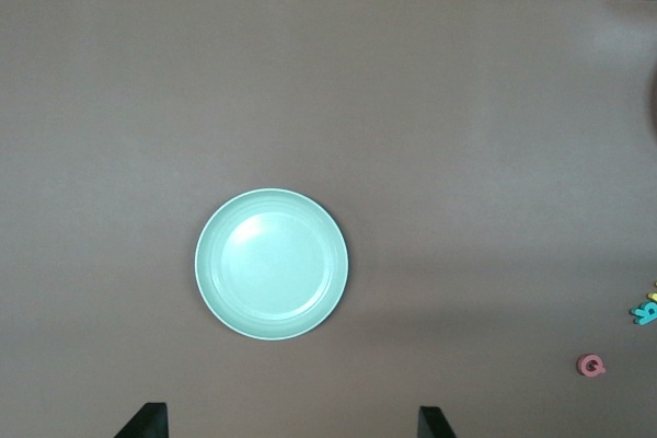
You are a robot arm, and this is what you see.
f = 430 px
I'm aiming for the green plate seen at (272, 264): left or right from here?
left

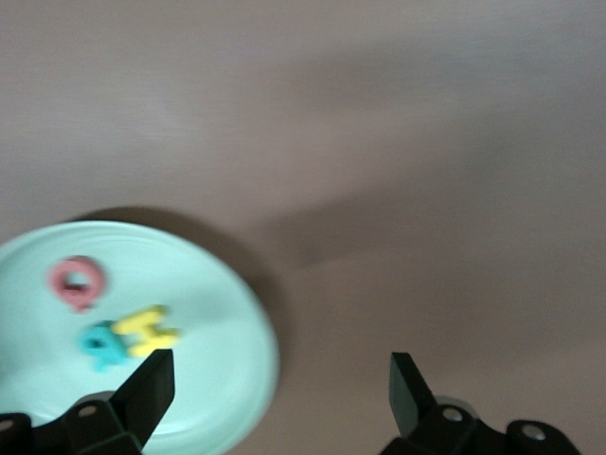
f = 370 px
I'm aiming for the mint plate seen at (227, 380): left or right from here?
left

